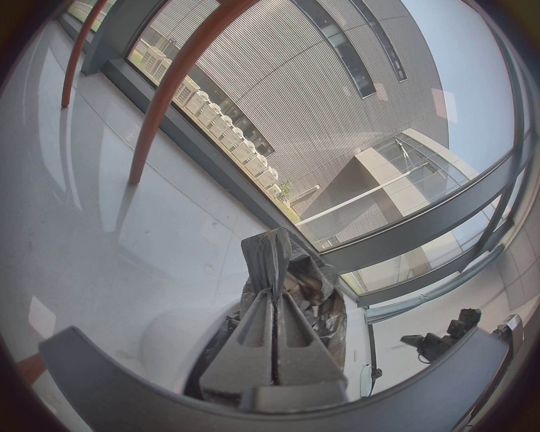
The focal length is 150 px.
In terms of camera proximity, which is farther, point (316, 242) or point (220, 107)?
point (316, 242)

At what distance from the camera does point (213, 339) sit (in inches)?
10.24

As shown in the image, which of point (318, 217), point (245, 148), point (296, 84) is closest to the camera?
point (296, 84)

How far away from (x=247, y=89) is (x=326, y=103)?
0.839 feet

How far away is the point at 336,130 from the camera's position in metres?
0.452

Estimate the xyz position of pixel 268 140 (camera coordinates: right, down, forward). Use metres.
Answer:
(-0.007, -0.260, 0.465)

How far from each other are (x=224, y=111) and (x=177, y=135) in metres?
0.165

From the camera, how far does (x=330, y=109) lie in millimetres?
396

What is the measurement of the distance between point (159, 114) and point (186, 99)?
1.133 ft

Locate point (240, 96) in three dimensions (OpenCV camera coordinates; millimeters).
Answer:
(-91, -371, 366)

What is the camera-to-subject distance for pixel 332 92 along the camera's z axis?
0.356 meters

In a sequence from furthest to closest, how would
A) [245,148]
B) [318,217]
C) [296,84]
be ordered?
[318,217], [245,148], [296,84]

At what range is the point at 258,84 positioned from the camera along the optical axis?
344mm

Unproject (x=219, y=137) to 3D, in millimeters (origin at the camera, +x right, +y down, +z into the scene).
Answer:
(-177, -273, 453)

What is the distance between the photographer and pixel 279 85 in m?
0.349

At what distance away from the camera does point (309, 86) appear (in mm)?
348

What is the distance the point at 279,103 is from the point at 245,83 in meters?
0.123

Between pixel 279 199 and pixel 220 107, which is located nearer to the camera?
pixel 220 107

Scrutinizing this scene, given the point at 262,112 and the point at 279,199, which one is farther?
the point at 279,199

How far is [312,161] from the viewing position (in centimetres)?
52.8

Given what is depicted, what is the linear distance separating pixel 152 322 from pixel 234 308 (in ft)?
0.691

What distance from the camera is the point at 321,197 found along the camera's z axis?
25.31 inches

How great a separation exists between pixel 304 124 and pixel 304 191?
277 millimetres
